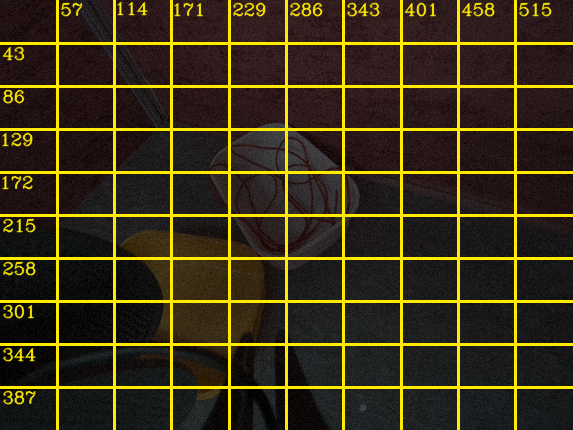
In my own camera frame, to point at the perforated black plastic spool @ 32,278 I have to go up.
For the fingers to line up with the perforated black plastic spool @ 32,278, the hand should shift 4.0 inches to the left.
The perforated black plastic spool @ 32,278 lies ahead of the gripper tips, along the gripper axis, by 0.9 inches.
